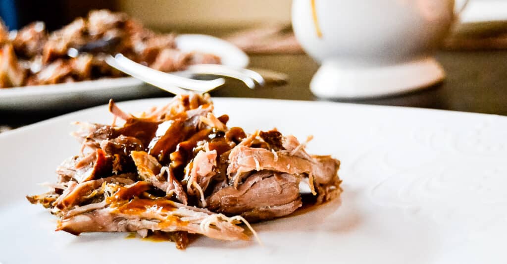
Input: wondering how long the meat chunk at column 152, row 219 is
(in mm) No need to be exact.
Output: 75
Input: How far back from the lens is the meat chunk at column 152, row 219 in mm? No need to be exact.
Output: 331
Input: Could you tell me how long the pulled pork at column 184, row 175 is in the real world in mm? No need to be exact.
Output: 135
